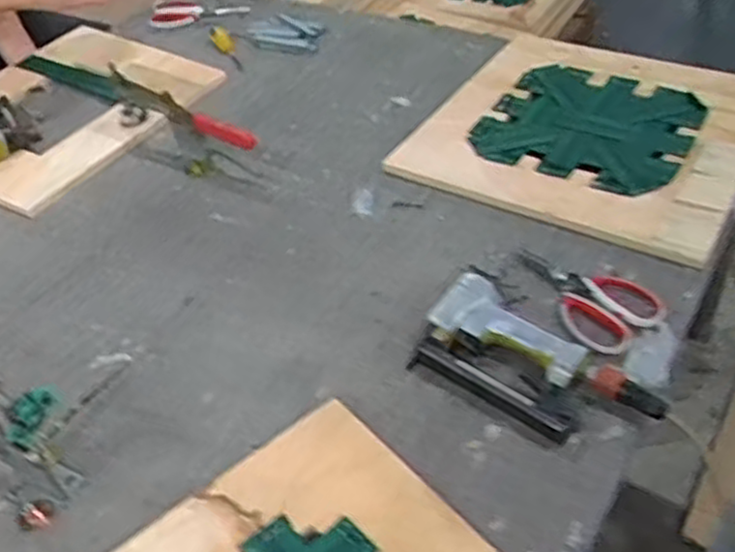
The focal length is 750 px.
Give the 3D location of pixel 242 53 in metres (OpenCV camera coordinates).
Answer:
(-0.224, -0.397, 1.344)

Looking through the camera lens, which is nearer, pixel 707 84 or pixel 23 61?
pixel 707 84

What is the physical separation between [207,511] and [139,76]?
2.837ft

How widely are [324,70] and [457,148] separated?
0.354m

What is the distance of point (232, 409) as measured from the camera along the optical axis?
0.796 meters

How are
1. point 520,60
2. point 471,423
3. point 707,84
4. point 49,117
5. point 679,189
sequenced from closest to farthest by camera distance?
point 471,423, point 679,189, point 707,84, point 520,60, point 49,117

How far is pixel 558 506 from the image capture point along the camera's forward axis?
669mm

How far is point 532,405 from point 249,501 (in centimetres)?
28.7

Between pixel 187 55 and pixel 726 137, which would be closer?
pixel 726 137

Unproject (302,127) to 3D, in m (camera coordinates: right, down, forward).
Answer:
(-0.102, -0.234, 1.179)

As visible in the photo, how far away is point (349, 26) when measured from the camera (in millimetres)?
1346

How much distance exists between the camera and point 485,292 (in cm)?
81.1

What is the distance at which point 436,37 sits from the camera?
1329mm

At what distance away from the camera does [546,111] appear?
3.543 ft

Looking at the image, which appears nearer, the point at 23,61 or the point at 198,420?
the point at 198,420

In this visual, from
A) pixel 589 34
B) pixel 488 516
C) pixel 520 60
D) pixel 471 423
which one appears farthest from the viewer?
pixel 589 34

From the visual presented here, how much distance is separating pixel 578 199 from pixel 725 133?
235 mm

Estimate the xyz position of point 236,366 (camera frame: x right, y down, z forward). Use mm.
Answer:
(-145, 101, 836)

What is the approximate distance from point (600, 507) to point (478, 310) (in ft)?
0.782

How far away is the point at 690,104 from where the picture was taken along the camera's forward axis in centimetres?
103.7

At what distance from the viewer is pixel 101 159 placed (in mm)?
1151

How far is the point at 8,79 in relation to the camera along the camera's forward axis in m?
1.334

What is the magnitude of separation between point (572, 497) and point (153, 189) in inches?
28.80
